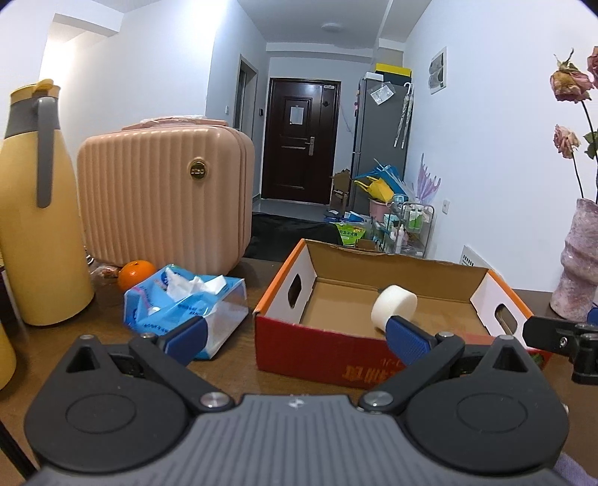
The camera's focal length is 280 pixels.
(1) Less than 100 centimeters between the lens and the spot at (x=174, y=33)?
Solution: No
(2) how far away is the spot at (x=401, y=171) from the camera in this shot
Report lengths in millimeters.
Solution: About 2731 millimeters from the camera.
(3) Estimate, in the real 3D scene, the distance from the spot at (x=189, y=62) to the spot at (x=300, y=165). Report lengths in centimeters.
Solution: Roughly 266.8 centimeters in a straight line.
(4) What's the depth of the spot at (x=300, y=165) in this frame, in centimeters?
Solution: It's roughly 452.3 centimeters from the lens.
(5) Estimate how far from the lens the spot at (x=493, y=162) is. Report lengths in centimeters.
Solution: I'd say 104.8 centimeters.
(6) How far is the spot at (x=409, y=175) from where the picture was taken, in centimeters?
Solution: It's 253.8 centimeters away.
